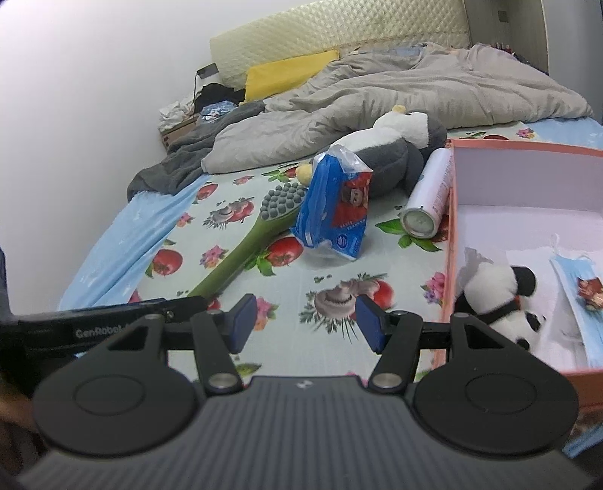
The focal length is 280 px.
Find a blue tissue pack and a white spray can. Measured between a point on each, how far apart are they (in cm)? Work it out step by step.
Blue tissue pack: at (335, 204), depth ≈ 38.6 cm
White spray can: at (430, 192), depth ≈ 38.4 cm
Offset across the image ≈ 14.4 cm
Depth offset = 38.6 - 38.4 = 0.2 cm
Total distance = √(offset across the image² + depth offset²) = √(14.4² + 0.2²) = 14.4 cm
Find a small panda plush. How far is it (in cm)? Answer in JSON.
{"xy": [498, 298], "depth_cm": 21.4}
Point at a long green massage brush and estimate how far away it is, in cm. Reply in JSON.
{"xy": [249, 245], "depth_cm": 46.6}
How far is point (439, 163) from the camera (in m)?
0.434
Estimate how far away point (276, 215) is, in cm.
48.1
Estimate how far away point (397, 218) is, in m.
0.443
